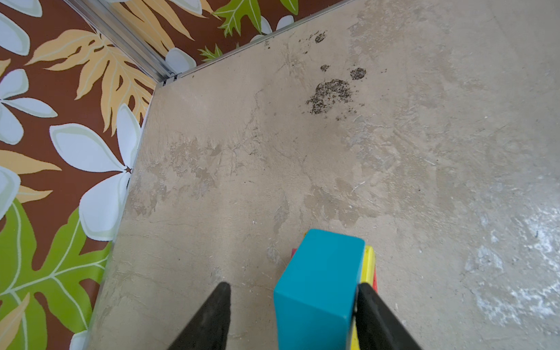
Which is the more distant of point (450, 120) and point (161, 269)?
Point (161, 269) lies farther out.
Point (162, 20) is less than 200 millimetres from camera, true? Reply YES or NO.
NO
how far away is point (236, 40) from the camera in this shot
Depth: 478 millimetres.
